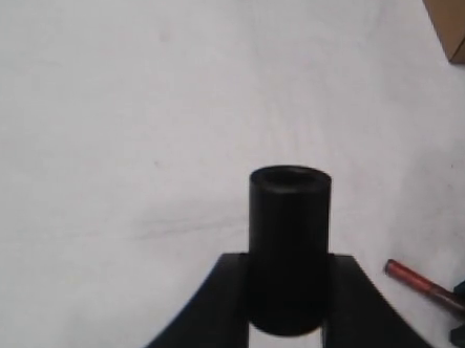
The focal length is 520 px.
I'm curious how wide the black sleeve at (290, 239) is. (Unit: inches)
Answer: 0.7 inches
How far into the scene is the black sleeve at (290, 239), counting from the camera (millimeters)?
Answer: 109 millimeters
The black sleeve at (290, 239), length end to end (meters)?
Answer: 0.038 meters
